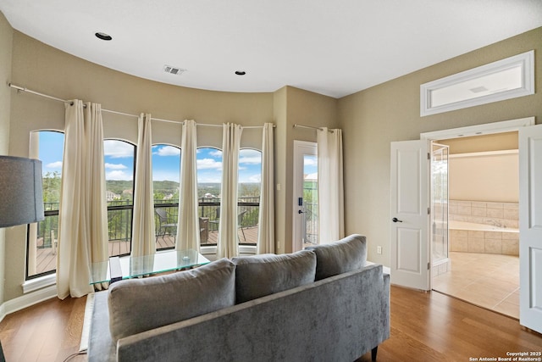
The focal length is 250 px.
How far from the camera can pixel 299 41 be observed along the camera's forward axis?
3014 mm

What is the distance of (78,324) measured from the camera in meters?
2.64

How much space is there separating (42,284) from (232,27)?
3.82 m

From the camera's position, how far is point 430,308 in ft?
9.95

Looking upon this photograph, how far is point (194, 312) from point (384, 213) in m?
3.67

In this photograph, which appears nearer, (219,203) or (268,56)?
(268,56)

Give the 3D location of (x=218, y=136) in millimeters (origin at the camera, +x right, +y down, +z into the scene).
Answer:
(-958, -810, 4680)

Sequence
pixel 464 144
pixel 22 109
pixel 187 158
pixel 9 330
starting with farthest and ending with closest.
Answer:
pixel 464 144, pixel 187 158, pixel 22 109, pixel 9 330

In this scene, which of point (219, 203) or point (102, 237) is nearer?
point (102, 237)

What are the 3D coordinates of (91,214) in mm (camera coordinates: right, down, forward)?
(-2422, 458, 3439)

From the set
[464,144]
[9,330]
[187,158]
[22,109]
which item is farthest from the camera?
[464,144]

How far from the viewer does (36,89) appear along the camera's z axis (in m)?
3.09

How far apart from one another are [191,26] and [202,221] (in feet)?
10.3

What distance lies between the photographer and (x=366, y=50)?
3.21 m

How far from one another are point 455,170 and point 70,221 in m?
7.94

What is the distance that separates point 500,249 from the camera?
203 inches

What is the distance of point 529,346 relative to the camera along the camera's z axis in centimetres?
232

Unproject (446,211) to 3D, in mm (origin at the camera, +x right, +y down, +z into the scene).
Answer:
(3114, 540, 4508)

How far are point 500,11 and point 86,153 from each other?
4942 millimetres

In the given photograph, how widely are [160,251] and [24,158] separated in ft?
10.7

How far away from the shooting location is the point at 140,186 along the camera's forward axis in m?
3.88

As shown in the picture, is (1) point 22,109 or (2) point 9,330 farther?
(1) point 22,109

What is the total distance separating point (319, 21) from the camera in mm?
2648
